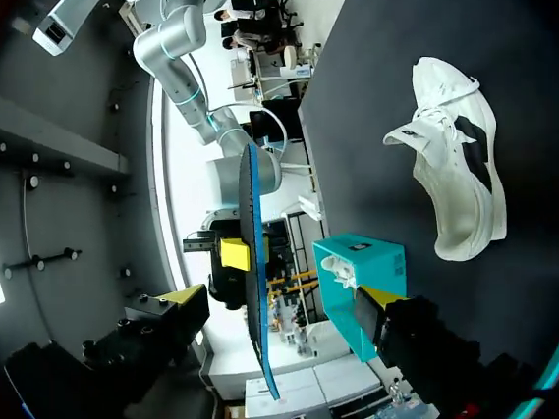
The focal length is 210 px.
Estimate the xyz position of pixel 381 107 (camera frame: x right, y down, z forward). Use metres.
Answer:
(0.231, -0.232, 0.389)

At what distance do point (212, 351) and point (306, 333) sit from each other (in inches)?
73.44

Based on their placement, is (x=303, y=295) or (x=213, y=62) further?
(x=213, y=62)

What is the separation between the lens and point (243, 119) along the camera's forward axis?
3.170m

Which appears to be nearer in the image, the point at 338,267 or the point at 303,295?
the point at 338,267

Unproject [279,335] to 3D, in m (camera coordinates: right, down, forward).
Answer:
(-0.007, 2.205, 3.168)

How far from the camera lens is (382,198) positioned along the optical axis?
1.578ft

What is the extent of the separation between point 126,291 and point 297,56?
164.16 inches

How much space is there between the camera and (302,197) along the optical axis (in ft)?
10.035

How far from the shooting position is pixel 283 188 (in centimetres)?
324.7

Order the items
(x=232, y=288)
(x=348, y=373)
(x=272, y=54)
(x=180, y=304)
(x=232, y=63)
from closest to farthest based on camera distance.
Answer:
1. (x=180, y=304)
2. (x=232, y=288)
3. (x=348, y=373)
4. (x=272, y=54)
5. (x=232, y=63)

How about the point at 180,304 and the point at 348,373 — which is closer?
the point at 180,304

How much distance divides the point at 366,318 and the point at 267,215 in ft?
10.316

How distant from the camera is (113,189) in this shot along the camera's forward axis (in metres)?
2.456

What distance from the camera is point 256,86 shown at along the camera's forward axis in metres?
2.818

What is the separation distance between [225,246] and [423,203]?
0.364 metres

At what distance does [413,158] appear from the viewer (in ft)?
1.107

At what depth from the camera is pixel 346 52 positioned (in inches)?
17.14

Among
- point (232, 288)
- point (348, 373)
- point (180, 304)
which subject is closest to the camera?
point (180, 304)

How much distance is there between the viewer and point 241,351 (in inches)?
124.11

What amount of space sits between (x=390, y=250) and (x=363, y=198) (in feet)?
0.684

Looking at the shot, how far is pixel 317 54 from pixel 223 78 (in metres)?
1.872

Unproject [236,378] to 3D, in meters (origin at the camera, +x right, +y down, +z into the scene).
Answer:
(-0.712, 2.731, 2.480)
